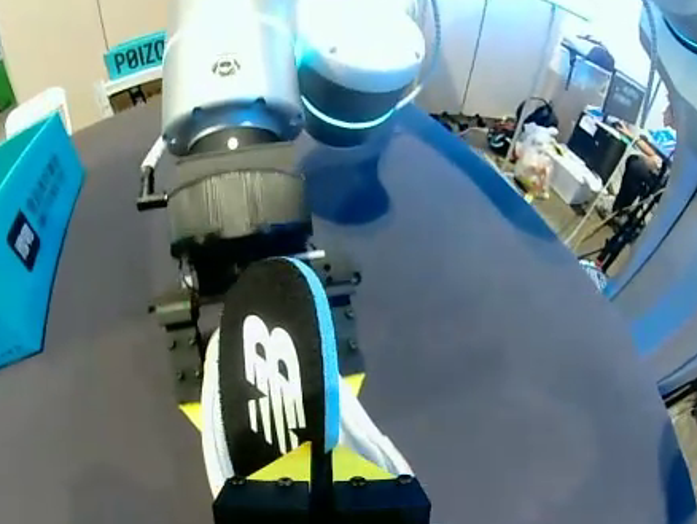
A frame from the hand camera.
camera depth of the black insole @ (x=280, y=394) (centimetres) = 11
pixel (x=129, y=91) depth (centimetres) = 117
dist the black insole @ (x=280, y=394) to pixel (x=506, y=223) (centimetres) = 38
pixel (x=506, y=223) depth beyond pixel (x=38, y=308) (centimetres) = 15
